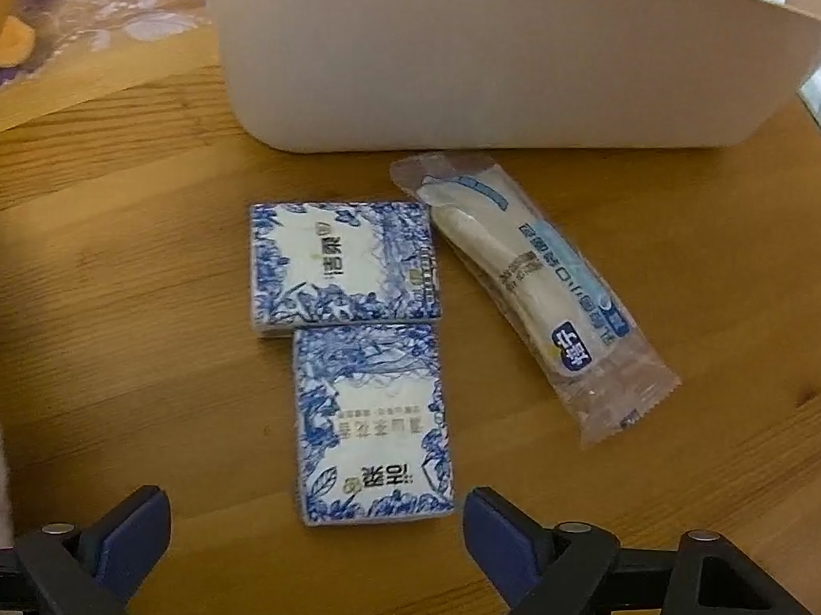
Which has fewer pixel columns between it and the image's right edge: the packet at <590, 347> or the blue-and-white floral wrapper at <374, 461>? The packet.
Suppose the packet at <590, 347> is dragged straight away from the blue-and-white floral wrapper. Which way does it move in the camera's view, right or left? Right.
